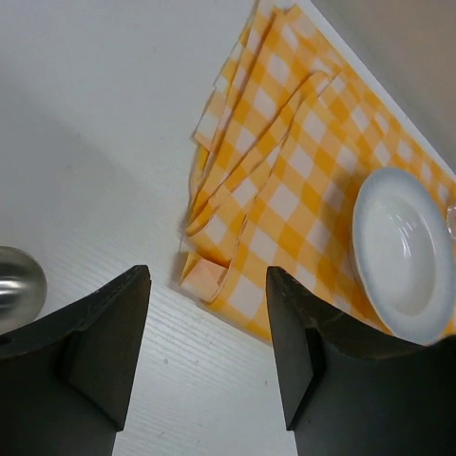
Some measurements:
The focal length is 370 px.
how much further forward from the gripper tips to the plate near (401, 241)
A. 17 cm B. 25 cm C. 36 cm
A
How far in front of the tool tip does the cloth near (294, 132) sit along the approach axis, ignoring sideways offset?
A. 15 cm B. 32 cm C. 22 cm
C
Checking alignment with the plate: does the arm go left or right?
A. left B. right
B
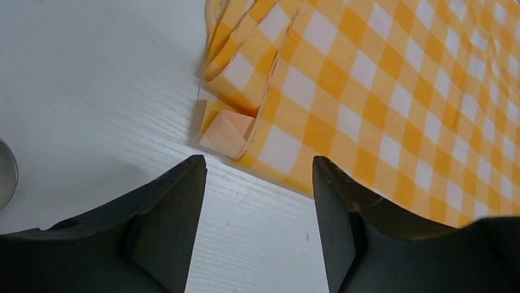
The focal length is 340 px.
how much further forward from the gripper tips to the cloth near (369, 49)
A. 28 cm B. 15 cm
B
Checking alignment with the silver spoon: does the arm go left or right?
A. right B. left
B
